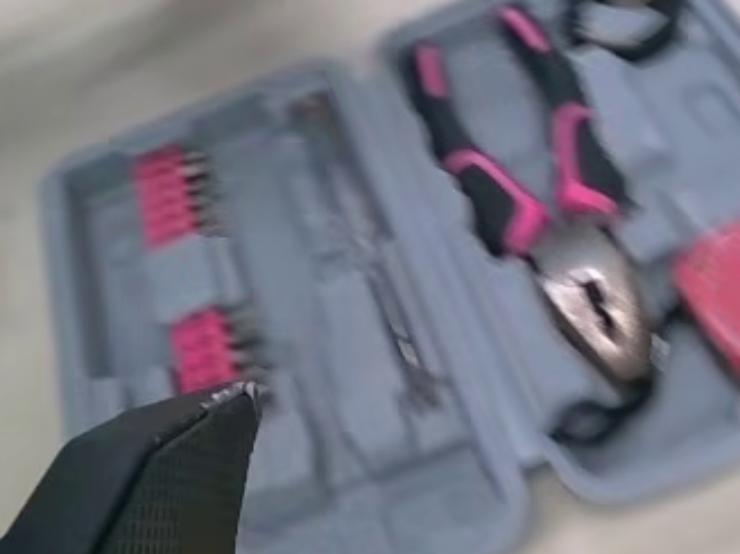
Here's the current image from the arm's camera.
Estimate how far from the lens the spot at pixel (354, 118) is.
Roughly 0.310 meters from the viewpoint.

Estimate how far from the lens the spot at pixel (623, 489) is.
Roughly 0.220 meters from the viewpoint.

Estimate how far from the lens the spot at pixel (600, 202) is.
Roughly 0.262 meters from the viewpoint.

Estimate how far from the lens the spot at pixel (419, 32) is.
Roughly 0.327 meters from the viewpoint.

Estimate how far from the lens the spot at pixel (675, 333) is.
Roughly 0.243 meters from the viewpoint.

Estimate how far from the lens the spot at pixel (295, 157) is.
Roughly 0.323 meters from the viewpoint.

